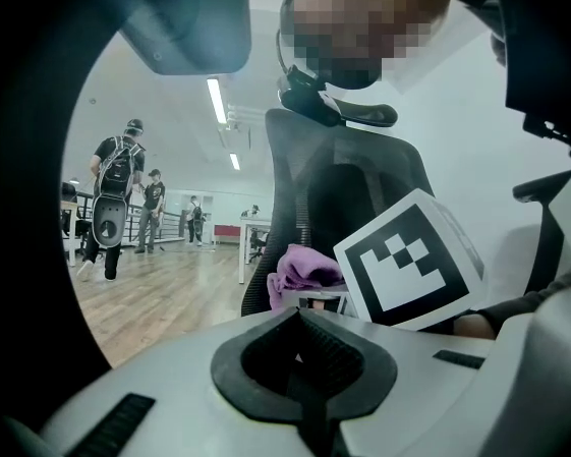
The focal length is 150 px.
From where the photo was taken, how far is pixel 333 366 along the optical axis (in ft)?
0.209

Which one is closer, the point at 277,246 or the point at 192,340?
the point at 192,340

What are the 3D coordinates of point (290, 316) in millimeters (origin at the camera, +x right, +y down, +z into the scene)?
(3, 57, 91)

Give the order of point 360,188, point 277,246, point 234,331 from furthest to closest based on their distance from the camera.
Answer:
point 360,188 → point 277,246 → point 234,331

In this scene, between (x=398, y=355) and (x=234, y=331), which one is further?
(x=234, y=331)

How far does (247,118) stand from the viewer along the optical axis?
2868 millimetres

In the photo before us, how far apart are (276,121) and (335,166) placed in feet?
0.624

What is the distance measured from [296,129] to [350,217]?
24.9cm

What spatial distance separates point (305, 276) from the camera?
154mm

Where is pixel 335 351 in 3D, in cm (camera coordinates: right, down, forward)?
(2.5, 6.4, 6.4)

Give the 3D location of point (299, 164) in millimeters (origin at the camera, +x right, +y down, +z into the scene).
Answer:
(26, -125, 285)

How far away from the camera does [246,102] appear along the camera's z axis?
2.708 m

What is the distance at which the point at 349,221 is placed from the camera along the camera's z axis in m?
0.253

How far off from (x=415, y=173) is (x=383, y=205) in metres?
0.204

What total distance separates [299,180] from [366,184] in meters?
0.147

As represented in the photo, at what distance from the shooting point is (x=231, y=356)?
5.1 cm

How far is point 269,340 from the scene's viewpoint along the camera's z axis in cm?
7.2

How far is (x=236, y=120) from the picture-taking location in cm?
294.5

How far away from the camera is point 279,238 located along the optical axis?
0.707 ft

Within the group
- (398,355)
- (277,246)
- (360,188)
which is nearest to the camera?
(398,355)

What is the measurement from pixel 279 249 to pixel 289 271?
0.053m

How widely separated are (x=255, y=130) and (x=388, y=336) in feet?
13.614

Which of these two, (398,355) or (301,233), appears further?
(301,233)
